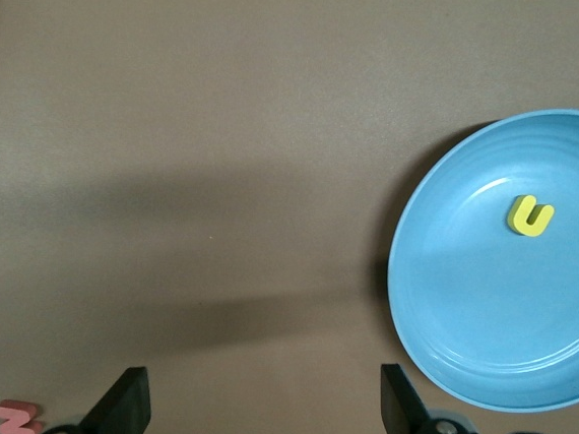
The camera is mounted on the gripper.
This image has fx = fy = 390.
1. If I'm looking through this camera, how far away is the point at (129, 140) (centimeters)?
24.8 centimeters
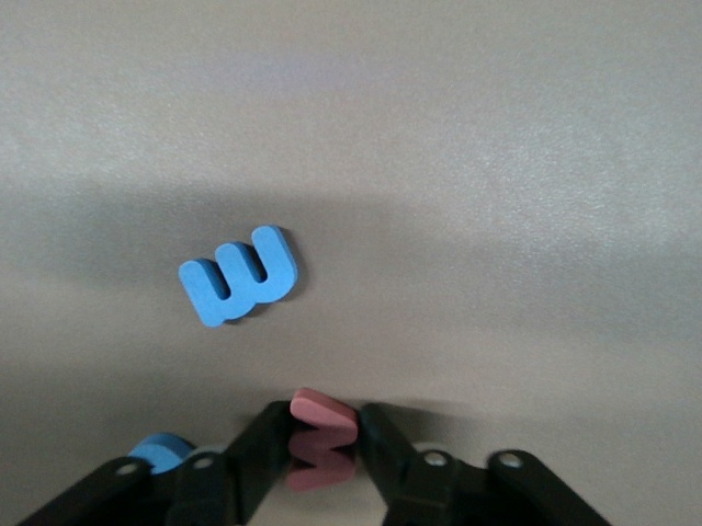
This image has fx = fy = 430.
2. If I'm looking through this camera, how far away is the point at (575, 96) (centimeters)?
13.5 centimeters
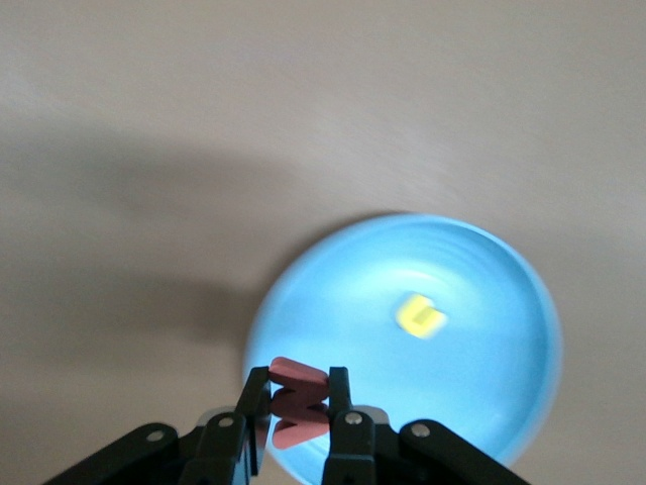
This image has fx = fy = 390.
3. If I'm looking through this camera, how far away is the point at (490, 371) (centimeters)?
27.0 centimeters
